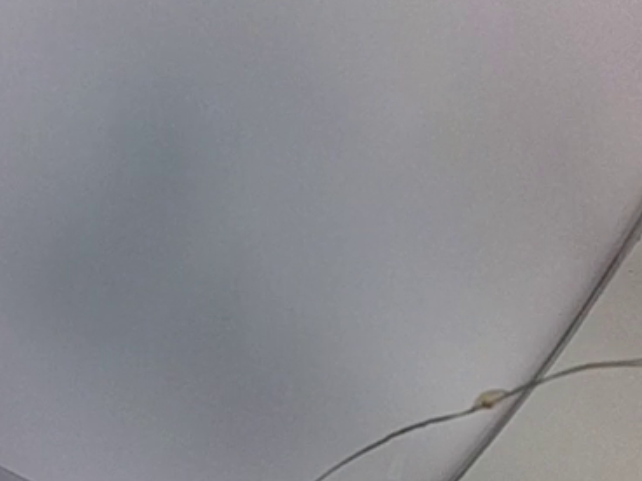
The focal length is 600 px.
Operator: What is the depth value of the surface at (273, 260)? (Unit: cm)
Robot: 44.4 centimetres
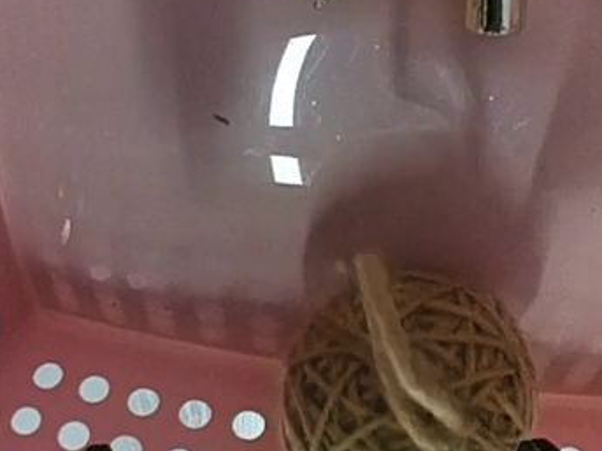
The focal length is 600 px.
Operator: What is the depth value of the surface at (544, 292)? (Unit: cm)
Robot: 13.5 centimetres
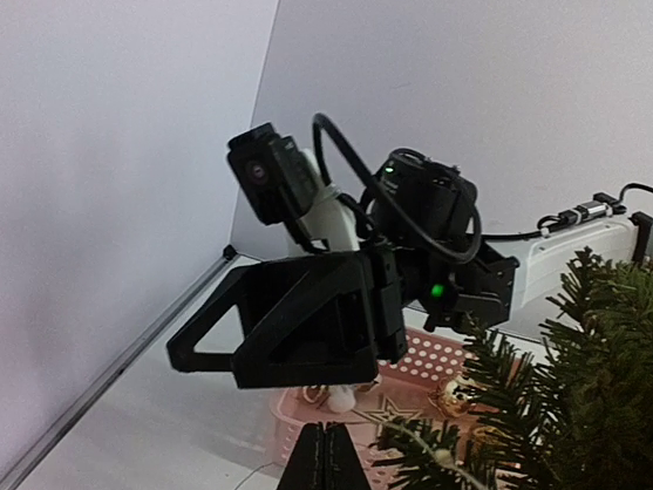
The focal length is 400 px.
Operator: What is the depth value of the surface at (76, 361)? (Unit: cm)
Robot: 35.5 centimetres
